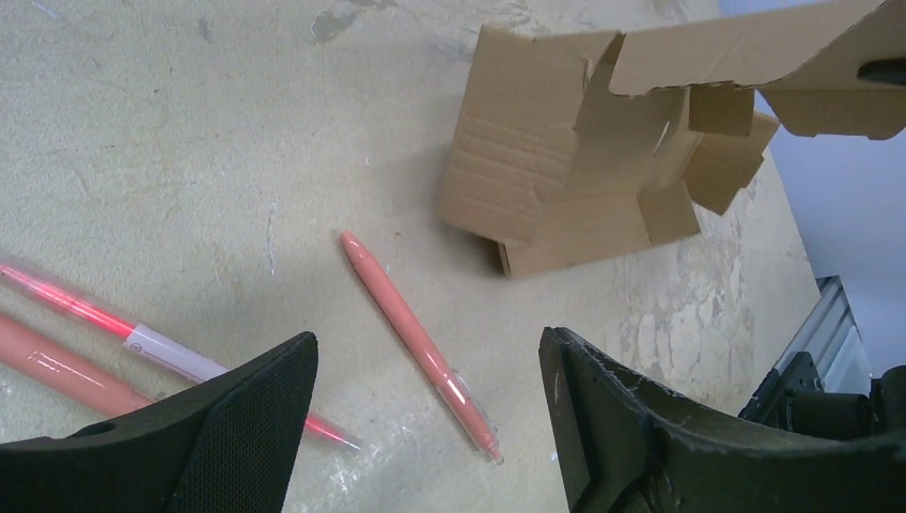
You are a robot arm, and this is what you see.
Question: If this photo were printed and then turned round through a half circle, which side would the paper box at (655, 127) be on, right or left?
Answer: Left.

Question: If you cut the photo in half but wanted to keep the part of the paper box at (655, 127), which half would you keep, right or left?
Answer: Right.

